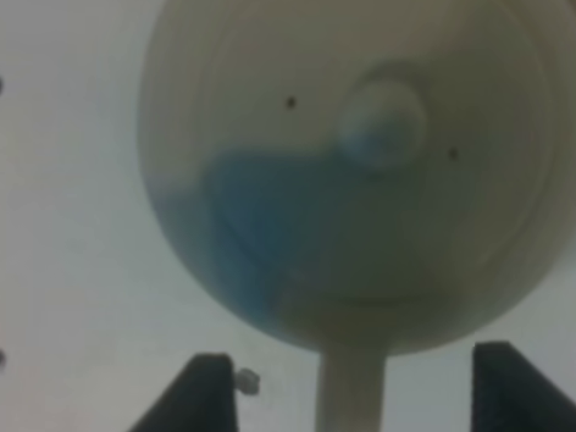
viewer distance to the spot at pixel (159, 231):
18.6 cm
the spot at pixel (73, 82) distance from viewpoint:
18.3 cm
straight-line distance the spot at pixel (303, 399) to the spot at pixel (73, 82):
9.8 cm
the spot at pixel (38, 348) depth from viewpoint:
19.3 cm
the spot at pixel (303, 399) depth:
19.0 cm
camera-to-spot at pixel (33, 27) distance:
18.2 cm
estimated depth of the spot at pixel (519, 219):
17.7 cm
